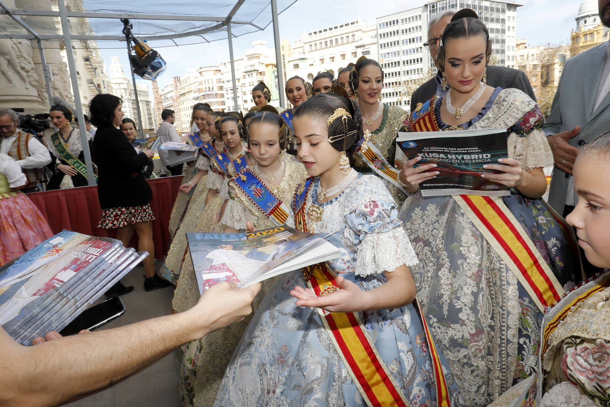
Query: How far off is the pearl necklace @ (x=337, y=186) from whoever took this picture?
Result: 110 centimeters, roughly.
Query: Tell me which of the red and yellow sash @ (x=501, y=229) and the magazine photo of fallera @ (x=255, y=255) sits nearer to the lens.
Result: The magazine photo of fallera is closer to the camera.
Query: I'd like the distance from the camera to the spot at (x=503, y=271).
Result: Close to 117 centimeters.
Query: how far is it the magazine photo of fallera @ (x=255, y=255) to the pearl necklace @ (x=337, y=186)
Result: That's roughly 32 centimeters.
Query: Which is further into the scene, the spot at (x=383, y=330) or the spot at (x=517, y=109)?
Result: The spot at (x=517, y=109), I'd say.
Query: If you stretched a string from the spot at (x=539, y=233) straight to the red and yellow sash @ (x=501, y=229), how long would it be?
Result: Estimated: 12 centimeters.
